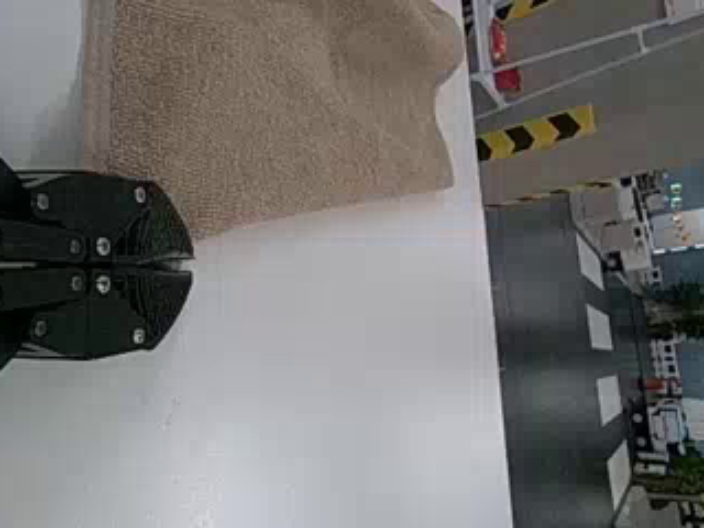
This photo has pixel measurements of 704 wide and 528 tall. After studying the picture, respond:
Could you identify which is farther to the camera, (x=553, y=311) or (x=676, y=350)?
(x=676, y=350)

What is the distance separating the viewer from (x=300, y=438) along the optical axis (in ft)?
0.831

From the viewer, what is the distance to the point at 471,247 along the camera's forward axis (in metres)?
0.494

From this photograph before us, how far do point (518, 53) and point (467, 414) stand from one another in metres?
2.189

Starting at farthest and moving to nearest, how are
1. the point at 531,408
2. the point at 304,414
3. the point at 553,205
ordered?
the point at 553,205
the point at 531,408
the point at 304,414

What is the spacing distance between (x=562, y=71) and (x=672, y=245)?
1154.0 centimetres

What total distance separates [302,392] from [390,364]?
0.092m

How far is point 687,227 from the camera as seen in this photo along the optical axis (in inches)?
443.22

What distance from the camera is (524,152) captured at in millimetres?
2175

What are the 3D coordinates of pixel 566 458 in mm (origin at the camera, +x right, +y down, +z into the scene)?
(1723, 1567, 3843)

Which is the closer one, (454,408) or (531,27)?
(454,408)

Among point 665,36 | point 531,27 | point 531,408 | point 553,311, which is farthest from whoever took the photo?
point 553,311

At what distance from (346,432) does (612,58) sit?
219.7 cm

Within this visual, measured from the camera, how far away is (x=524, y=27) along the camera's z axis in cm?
219.6

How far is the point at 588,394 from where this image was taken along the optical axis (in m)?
4.923

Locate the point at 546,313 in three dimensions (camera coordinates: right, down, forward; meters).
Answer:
(1.660, 0.423, 4.090)

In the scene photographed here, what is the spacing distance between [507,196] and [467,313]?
7.982ft

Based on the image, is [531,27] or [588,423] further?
[588,423]

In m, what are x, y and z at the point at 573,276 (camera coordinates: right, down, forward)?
(2.458, 0.136, 5.330)

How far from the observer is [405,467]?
32.9cm

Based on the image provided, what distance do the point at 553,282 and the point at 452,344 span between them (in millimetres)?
4442

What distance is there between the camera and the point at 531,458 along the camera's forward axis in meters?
3.147

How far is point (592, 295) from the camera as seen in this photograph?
243.64 inches
